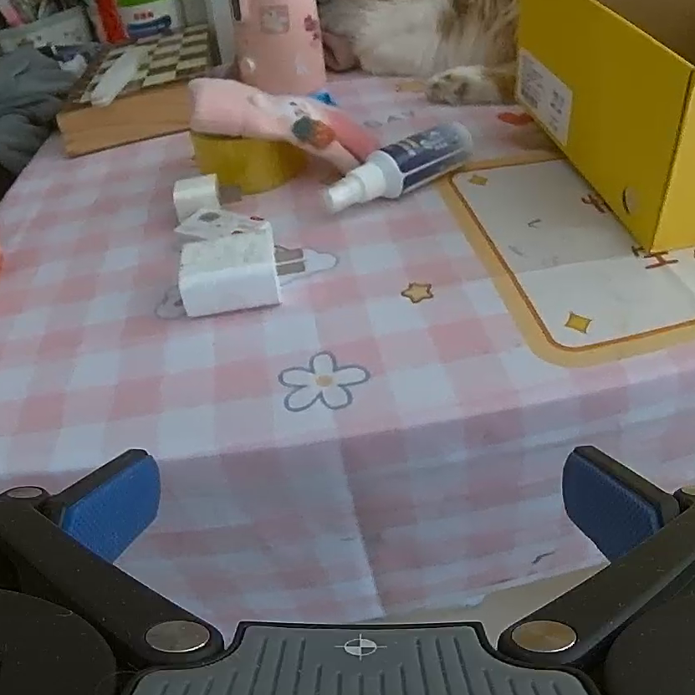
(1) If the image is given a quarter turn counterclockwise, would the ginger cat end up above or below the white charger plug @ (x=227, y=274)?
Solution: above
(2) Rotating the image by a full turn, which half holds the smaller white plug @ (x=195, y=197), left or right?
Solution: left
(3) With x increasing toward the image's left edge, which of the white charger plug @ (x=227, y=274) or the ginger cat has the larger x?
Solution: the white charger plug
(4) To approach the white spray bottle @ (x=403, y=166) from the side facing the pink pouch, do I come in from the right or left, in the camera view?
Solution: left
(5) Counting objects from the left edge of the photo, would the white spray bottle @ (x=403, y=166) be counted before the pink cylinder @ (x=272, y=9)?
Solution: no
